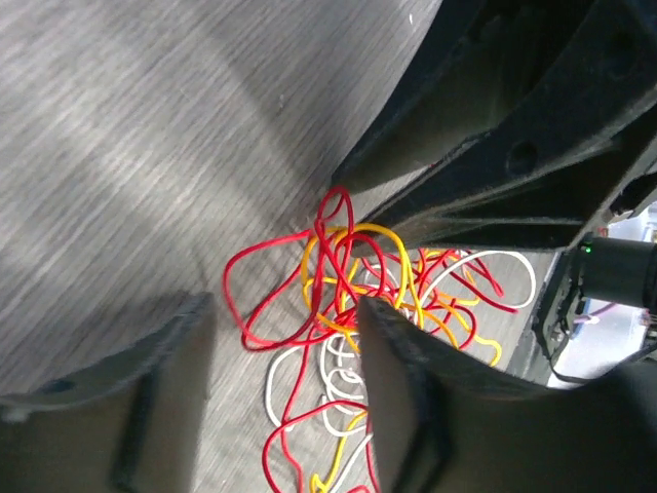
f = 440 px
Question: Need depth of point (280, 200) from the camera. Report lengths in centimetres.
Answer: 17.1 centimeters

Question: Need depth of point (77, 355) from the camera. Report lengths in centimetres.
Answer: 12.3 centimeters

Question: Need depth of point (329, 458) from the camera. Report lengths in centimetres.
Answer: 21.9 centimeters

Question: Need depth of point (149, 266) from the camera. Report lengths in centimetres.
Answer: 13.5 centimeters

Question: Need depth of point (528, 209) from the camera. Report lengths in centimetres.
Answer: 14.5 centimeters

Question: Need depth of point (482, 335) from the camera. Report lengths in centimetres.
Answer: 33.5 centimeters

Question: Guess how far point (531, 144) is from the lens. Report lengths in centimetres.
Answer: 11.2 centimeters

